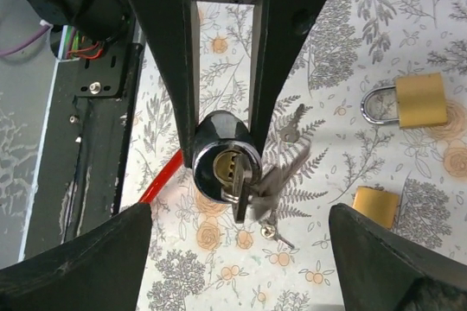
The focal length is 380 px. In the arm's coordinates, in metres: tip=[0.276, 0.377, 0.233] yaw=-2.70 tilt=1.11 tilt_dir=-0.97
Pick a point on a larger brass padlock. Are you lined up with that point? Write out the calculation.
Larger brass padlock: pixel (420, 88)
Where the gripper would land, going straight down: (240, 212)
Offset right in the image ≈ 0.104 m
Offset up in the image ≈ 0.126 m
Image right, in the arm's axes = (cos(yaw), sin(yaw)) = (cos(-2.70), sin(-2.70)) = (-0.904, -0.427)
Image up, in the arm's axes = (-sin(yaw), cos(yaw)) = (0.427, -0.904)
Move = offset right · image right + offset up · image up = 0.104 · (-0.904, -0.427) + 0.126 · (0.427, -0.904) = (-0.040, -0.158) m
New position = tip + move = (0.276, 0.377) + (-0.040, -0.158) = (0.236, 0.219) m
Distance to move = √((-0.040)² + (-0.158)²) = 0.163 m
Lined up (within 0.02 m)? 0.163 ≥ 0.02, so no
